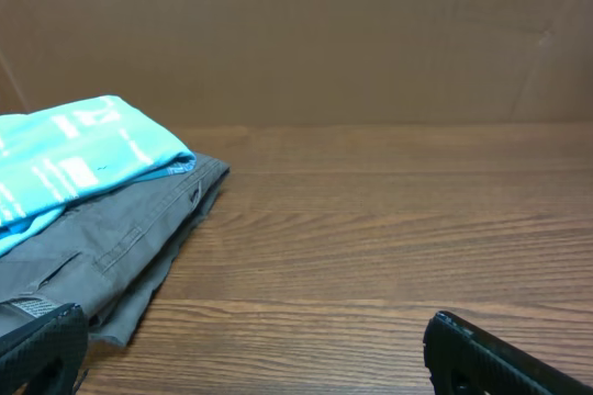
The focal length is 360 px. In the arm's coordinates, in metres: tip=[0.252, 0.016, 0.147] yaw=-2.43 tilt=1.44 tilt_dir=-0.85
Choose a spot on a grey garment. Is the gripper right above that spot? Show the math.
Grey garment: at (93, 263)
Where the gripper would land: below the picture
Offset right in the picture: about -0.115 m
Offset up in the picture: about 0.115 m
Picture right, in the arm's axes = (cos(yaw), sin(yaw)) = (cos(-2.43), sin(-2.43)) = (-0.757, -0.653)
Picture up, in the arm's axes = (-sin(yaw), cos(yaw)) = (0.653, -0.757)
Move = offset right * picture right + offset up * picture up = -0.115 * (-0.757, -0.653) + 0.115 * (0.653, -0.757) = (0.162, -0.012) m
Goal = tip + move = (0.252, 0.016) + (0.162, -0.012) = (0.414, 0.004) m
Length of the move = sqrt(0.162^2 + (-0.012)^2) = 0.162 m
Lined up (within 0.02 m)? 0.162 >= 0.02, so no
